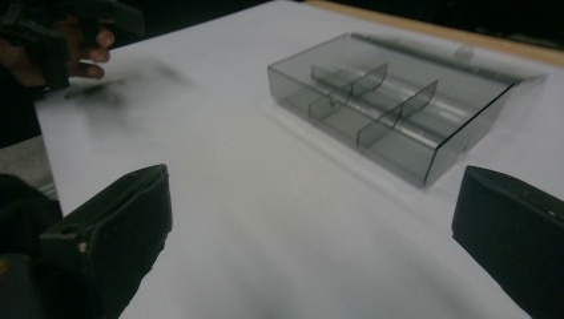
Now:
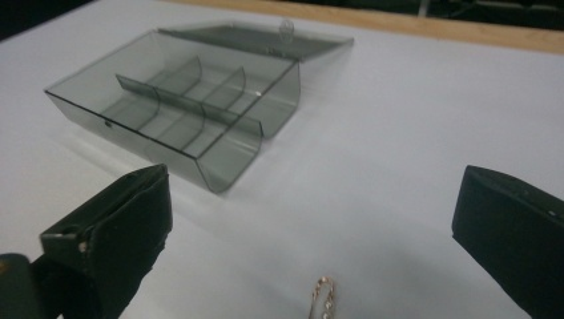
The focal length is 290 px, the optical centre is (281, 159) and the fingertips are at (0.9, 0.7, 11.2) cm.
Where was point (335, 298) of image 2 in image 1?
out of view
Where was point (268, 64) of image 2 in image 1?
[468, 82]
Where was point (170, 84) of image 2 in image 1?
[360, 82]
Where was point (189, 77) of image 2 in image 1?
[373, 80]
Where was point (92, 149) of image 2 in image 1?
[288, 122]
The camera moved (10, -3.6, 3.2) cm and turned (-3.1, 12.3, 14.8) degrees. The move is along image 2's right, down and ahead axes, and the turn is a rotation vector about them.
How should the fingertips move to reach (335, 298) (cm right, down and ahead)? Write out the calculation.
Match in image 1: out of view, so can't triangulate
Estimated depth ≈ 15.2 cm
Right of the camera = (x - centre x) * depth / focal length = (335 - 281) * 15.2 / 290 = 2.8 cm
Down from the camera = (y - centre y) * depth / focal length = (298 - 159) * 15.2 / 290 = 7.3 cm
From the fingertips = (right, down, depth) - fingertips = (2.8, 7.3, 15.2) - (0.9, 0.7, 11.2) = (1.9, 6.6, 4.0) cm
If I closed now, would that point be between the fingertips? no
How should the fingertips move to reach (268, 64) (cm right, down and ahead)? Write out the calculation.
Match in image 1: (468, 82)
Lens distortion: small
Corrected for the turn = (468, 82) rotated by (3.1, -12.3, -14.8) degrees = (368, 39)
Disparity in x = 368 - 268 = 100 px
Pixels from centre = 368 - 281 = 87 px
Depth = (focal length * move right - pixels from centre * move ahead) / disparity = (290 * 10 - 87 * 3.2) / 100 = (2900 - 278.4) / 100 = 2621.6 / 100 = 26.2 cm
Right of the camera = (x - centre x) * depth / focal length = (268 - 281) * 26.2 / 290 = -1.2 cm
Down from the camera = (y - centre y) * depth / focal length = (64 - 159) * 26.2 / 290 = -8.6 cm
From the fingertips = (right, down, depth) - fingertips = (-1.2, -8.6, 26.2) - (0.9, 0.7, 11.2) = (-2.1, -9.3, 15.0) cm
If I closed now, would that point be between the fingertips? no
